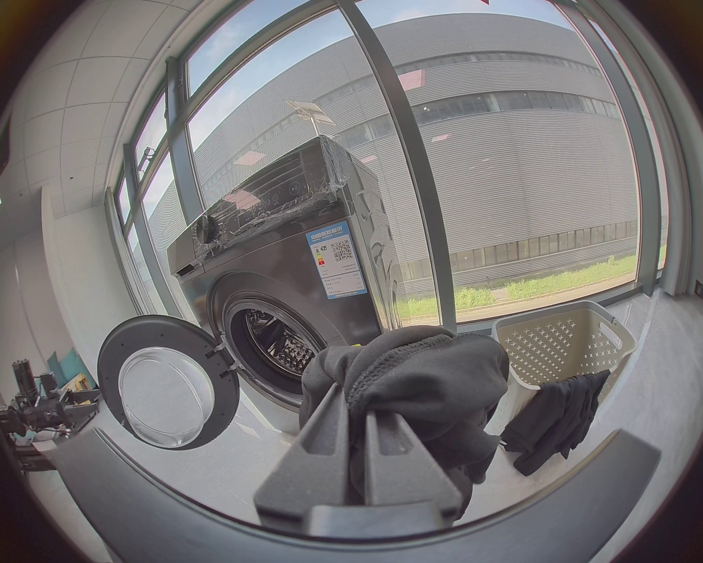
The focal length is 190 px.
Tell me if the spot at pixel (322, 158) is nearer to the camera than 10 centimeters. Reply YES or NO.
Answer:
NO
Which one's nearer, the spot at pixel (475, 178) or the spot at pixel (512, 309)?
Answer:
the spot at pixel (475, 178)
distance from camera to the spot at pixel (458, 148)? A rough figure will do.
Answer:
62 centimeters
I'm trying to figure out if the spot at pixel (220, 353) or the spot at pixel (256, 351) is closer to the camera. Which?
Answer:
the spot at pixel (220, 353)
